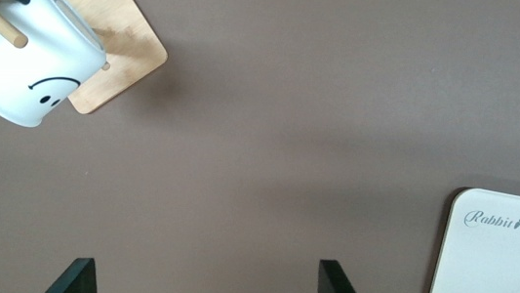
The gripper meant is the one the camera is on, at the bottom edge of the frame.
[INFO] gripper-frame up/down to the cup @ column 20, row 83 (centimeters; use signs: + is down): -9.2
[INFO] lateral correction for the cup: left
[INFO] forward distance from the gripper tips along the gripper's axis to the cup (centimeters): 12.7
